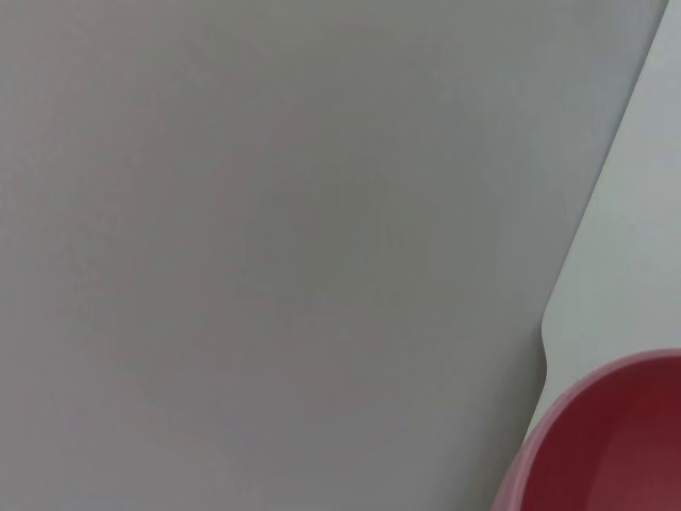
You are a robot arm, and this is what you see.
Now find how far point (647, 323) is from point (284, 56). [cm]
28.2 cm

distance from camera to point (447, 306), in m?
0.446 m

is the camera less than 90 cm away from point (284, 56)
Yes

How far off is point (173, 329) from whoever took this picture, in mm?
339 mm

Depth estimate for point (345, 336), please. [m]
0.398 m

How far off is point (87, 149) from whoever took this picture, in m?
0.319 m

